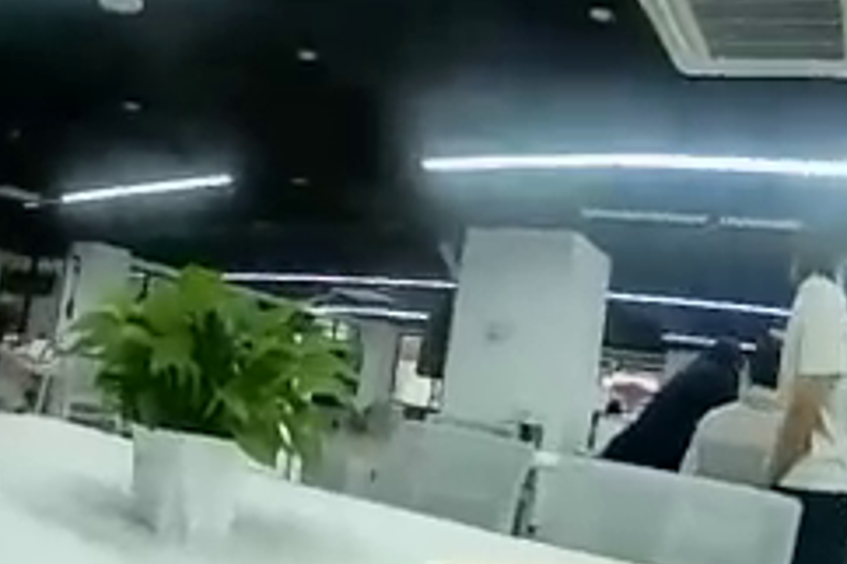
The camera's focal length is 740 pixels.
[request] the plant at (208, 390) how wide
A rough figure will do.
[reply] 18 centimeters
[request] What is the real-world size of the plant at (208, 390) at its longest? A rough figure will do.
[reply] 35 centimeters
